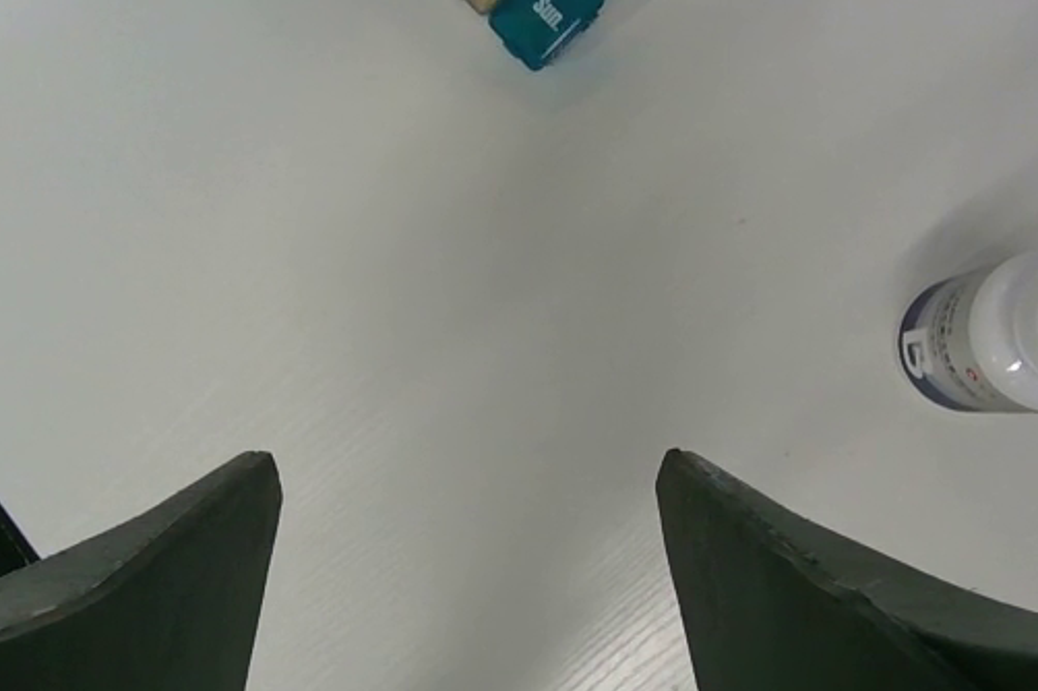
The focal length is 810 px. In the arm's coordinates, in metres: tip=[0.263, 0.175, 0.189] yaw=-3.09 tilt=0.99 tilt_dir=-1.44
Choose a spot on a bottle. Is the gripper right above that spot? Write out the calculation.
Bottle: pixel (1022, 332)
Where the gripper would land: (523, 461)
Offset right in the image: about 0.147 m
Offset up in the image: about 0.036 m
Image right, in the arm's axes = (cos(yaw), sin(yaw)) = (cos(-3.09), sin(-3.09)) = (-0.999, -0.052)
Image up, in the arm's axes = (-sin(yaw), cos(yaw)) = (0.052, -0.999)
Move = offset right * image right + offset up * image up = 0.147 * (-0.999, -0.052) + 0.036 * (0.052, -0.999) = (-0.145, -0.044) m
Goal = tip + move = (0.263, 0.175) + (-0.145, -0.044) = (0.118, 0.131) m
Length of the move = sqrt((-0.145)^2 + (-0.044)^2) = 0.152 m
Lined up (within 0.02 m)? 0.152 >= 0.02, so no
